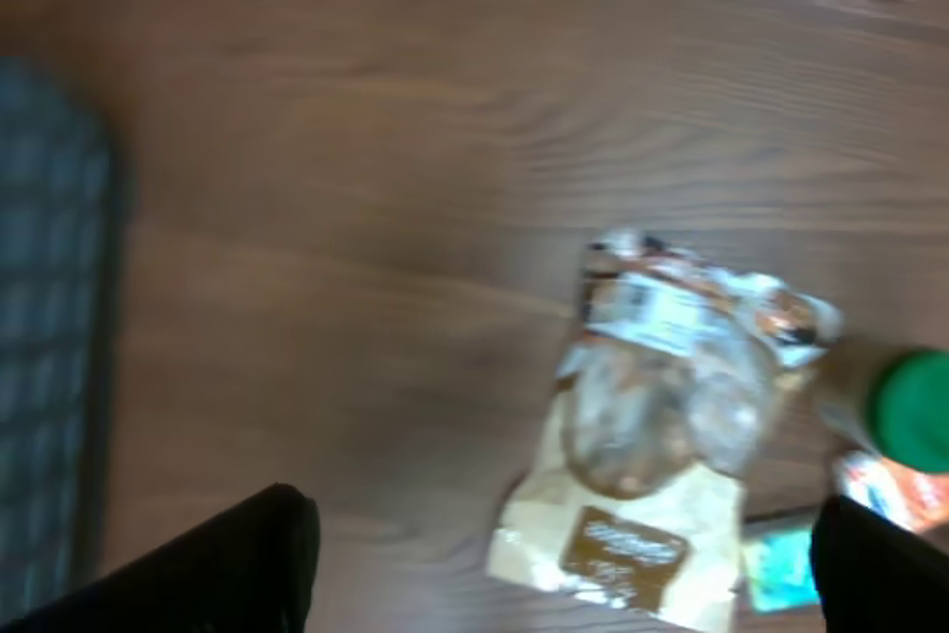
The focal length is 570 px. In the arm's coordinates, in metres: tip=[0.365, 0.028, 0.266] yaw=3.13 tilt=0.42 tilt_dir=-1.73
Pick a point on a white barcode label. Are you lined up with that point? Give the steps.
White barcode label: pixel (651, 317)
Going straight down, the gripper lands at: (532, 351)
Offset right in the picture ≈ 0.070 m
Offset up in the picture ≈ 0.024 m
Picture right, in the arm's axes = (cos(yaw), sin(yaw)) = (cos(3.13), sin(3.13)) = (-1.000, 0.012)
Picture up, in the arm's axes = (-sin(yaw), cos(yaw)) = (-0.012, -1.000)
Move = offset right · picture right + offset up · picture up = 0.070 · (-1.000, 0.012) + 0.024 · (-0.012, -1.000) = (-0.070, -0.023) m
Goal = tip + move = (0.365, 0.028) + (-0.070, -0.023) = (0.295, 0.005) m
Length of the move = √((-0.070)² + (-0.023)²) = 0.074 m
Lined up (within 0.02 m)? 0.074 ≥ 0.02, so no
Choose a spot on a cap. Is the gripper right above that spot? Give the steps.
Cap: pixel (935, 398)
Going straight down, the gripper lands at: (532, 351)
Offset right in the picture ≈ 0.209 m
Offset up in the picture ≈ -0.015 m
Picture right, in the arm's axes = (cos(yaw), sin(yaw)) = (cos(3.13), sin(3.13)) = (-1.000, 0.012)
Picture up, in the arm's axes = (-sin(yaw), cos(yaw)) = (-0.012, -1.000)
Move = offset right · picture right + offset up · picture up = 0.209 · (-1.000, 0.012) + (-0.015) · (-0.012, -1.000) = (-0.209, 0.018) m
Goal = tip + move = (0.365, 0.028) + (-0.209, 0.018) = (0.156, 0.046) m
Length of the move = √((-0.209)² + 0.018²) = 0.210 m
Lined up (within 0.02 m)? 0.210 ≥ 0.02, so no
